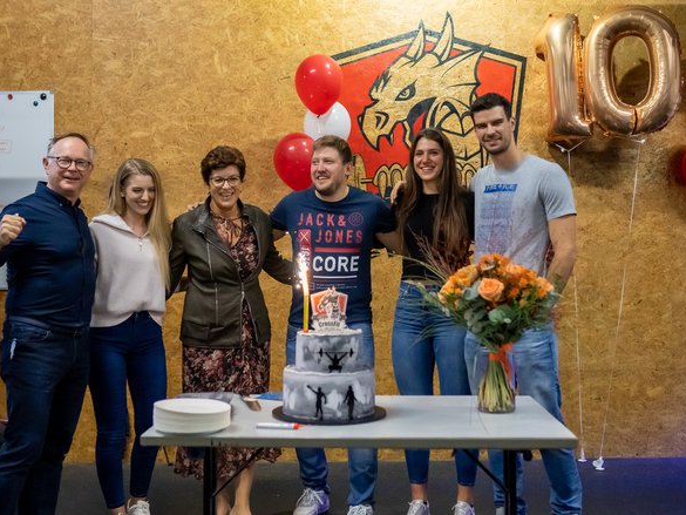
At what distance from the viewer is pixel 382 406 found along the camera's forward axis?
8.13 ft

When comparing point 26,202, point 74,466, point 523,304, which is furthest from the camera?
point 74,466

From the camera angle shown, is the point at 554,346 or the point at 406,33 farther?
the point at 406,33

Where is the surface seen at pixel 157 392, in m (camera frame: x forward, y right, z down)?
(3.11, -0.73, 0.53)

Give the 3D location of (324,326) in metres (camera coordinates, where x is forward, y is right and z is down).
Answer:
(2.39, -0.06, 0.21)

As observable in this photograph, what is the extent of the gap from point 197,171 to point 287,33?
918mm

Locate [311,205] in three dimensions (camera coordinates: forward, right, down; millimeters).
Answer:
(3236, -130, -212)

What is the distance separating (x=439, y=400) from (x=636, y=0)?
2.93 meters

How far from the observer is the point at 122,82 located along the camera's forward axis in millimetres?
4347

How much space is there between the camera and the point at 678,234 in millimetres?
4409

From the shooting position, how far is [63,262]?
2.72 metres

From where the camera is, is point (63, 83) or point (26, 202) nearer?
point (26, 202)

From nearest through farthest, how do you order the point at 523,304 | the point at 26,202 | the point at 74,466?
the point at 523,304 < the point at 26,202 < the point at 74,466

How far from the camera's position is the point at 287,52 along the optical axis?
4.38 meters

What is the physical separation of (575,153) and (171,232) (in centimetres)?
235

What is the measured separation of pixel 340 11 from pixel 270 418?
2770 mm

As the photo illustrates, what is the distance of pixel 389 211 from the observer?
10.7 feet

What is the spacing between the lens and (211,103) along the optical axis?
4365 mm

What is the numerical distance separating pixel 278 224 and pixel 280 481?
1387 mm

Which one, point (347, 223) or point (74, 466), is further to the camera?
point (74, 466)

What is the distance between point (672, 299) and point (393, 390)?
1628mm

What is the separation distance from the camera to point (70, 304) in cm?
272

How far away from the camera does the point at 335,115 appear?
4.02 meters
